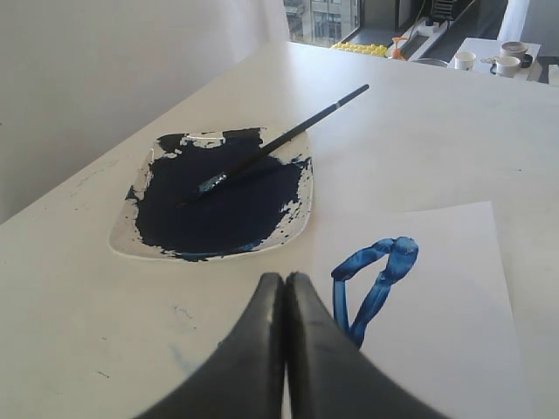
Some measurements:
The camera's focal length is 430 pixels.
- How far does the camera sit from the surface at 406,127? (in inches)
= 24
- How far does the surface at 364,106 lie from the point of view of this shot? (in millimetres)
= 683
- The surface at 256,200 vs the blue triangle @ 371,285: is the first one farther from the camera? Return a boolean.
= True
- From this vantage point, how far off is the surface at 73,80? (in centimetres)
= 64
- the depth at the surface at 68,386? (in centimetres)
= 38
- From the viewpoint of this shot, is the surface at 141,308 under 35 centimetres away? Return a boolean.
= False
